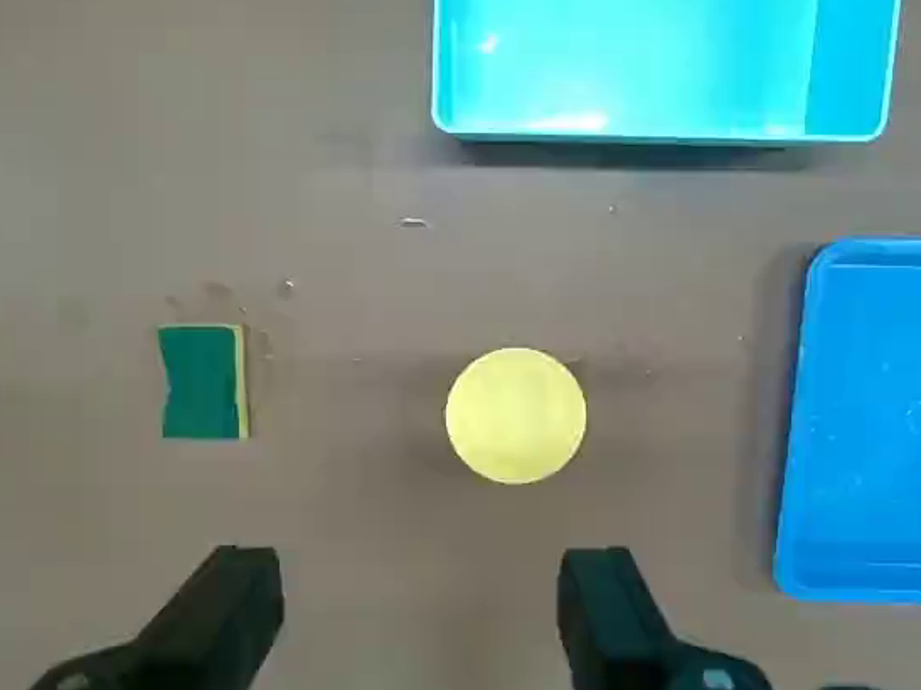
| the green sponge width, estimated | 0.072 metres |
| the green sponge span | 0.106 metres |
